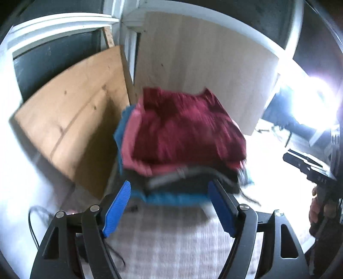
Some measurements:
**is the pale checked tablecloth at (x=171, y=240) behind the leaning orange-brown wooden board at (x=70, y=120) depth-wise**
yes

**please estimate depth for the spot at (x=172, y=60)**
Close to 38.3 cm.

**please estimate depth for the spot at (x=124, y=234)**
Its depth is about 23.7 cm.

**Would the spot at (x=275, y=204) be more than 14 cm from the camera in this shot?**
yes

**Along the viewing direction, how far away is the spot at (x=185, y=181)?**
The spot at (x=185, y=181) sits about 22.3 cm away.

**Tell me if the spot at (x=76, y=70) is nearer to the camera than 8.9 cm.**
no

